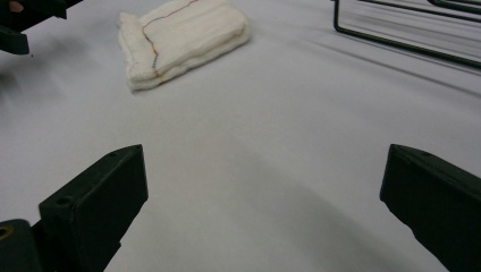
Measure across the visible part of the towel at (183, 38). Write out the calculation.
Physical span ≈ 14.3 cm
Opposite edges: (123, 53), (248, 23)
Apparent span = √((248 − 123)² + (53 − 23)²) = 129 px
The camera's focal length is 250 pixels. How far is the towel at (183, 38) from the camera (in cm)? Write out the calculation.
Depth = focal length × physical span ÷ apparent span = 250 × 14.3 ÷ 129 = 27.7 cm
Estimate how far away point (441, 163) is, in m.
0.07
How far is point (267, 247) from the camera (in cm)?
13.3
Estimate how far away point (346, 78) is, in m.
0.20
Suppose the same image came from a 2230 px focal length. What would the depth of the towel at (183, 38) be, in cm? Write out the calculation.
Depth = focal length × physical span ÷ apparent span = 2230 × 14.3 ÷ 129 = 247.2 cm
